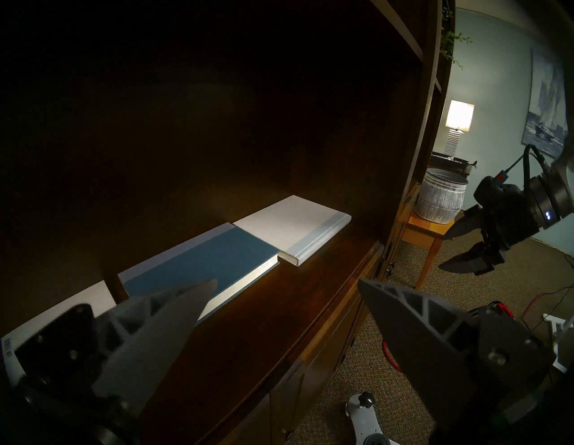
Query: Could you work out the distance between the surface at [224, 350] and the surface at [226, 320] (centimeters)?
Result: Approx. 4.7cm
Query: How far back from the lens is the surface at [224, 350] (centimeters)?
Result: Approx. 27.3cm
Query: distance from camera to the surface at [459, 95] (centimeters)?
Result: Approx. 205.7cm
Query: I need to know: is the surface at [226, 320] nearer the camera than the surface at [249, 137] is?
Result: Yes
